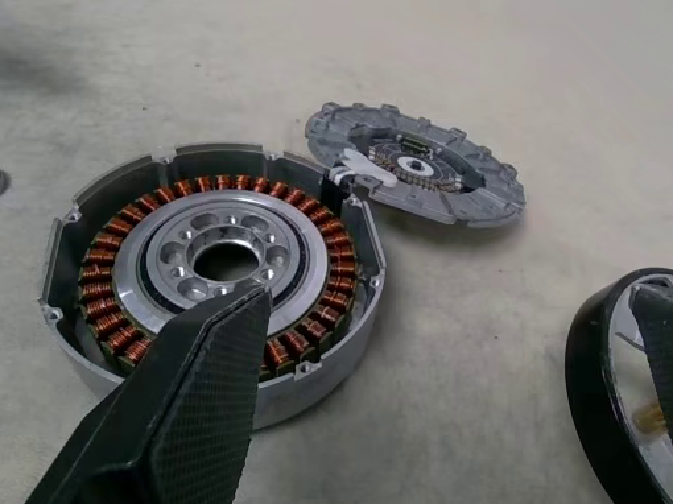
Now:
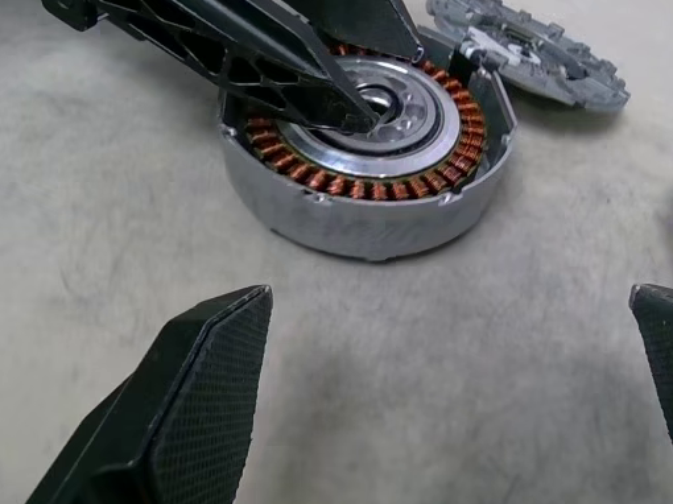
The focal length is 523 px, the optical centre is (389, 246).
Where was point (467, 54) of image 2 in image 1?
[336, 181]
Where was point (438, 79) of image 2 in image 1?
[306, 211]
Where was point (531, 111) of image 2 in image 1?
[421, 230]
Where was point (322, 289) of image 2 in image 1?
hidden
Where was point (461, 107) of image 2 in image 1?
[330, 242]
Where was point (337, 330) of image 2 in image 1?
out of view
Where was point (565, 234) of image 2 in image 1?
[441, 382]
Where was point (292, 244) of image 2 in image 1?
hidden
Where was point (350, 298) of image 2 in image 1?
hidden
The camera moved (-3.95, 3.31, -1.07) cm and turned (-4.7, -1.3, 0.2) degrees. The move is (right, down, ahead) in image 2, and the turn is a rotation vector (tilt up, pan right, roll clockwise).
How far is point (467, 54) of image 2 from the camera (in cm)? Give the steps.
Match in image 1: (336, 181)
Lens distortion: small
Without the rotation = (336, 181) rotated by (4.7, 1.3, -0.2) degrees = (347, 137)
Disparity in x = 347 - 467 = -120 px
Pixels from centre = 347 - 389 = -42 px
Depth = (focal length * move right - pixels from centre * move ahead) / disparity = (523 * (-3.95) - (-42) * (-1.07)) / (-120) = (-2065.85 - 44.94) / (-120) = -2110.79 / (-120) = 17.6 cm
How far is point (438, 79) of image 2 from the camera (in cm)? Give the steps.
Match in image 1: (306, 211)
Lens distortion: small
Without the rotation = (306, 211) rotated by (4.7, 1.3, -0.2) degrees = (317, 168)
Disparity in x = 317 - 438 = -121 px
Pixels from centre = 317 - 389 = -72 px
Depth = (focal length * move right - pixels from centre * move ahead) / disparity = (523 * (-3.95) - (-72) * (-1.07)) / (-121) = (-2065.85 - 77.04) / (-121) = -2142.89 / (-121) = 17.7 cm
